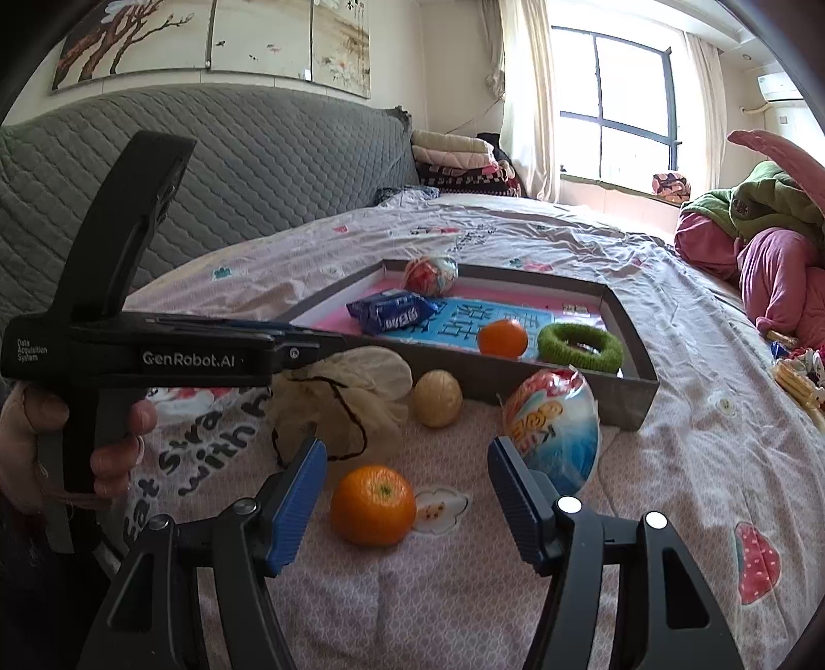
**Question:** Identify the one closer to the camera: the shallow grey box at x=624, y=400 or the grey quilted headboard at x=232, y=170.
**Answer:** shallow grey box

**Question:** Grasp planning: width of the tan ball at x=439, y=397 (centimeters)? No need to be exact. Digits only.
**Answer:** 3

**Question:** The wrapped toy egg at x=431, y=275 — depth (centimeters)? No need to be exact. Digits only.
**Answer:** 34

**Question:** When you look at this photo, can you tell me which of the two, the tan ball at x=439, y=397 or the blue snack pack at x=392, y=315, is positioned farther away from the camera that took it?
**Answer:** blue snack pack

